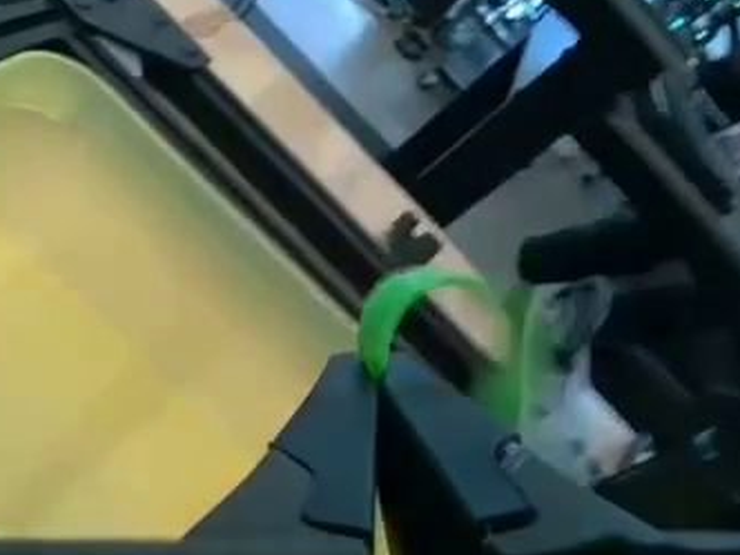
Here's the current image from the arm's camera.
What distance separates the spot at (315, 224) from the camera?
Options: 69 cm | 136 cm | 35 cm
35 cm

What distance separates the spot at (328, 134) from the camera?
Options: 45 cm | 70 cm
45 cm

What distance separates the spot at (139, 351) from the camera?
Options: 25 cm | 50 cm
25 cm

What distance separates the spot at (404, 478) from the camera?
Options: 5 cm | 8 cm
8 cm

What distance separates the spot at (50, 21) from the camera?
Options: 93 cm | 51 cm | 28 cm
28 cm

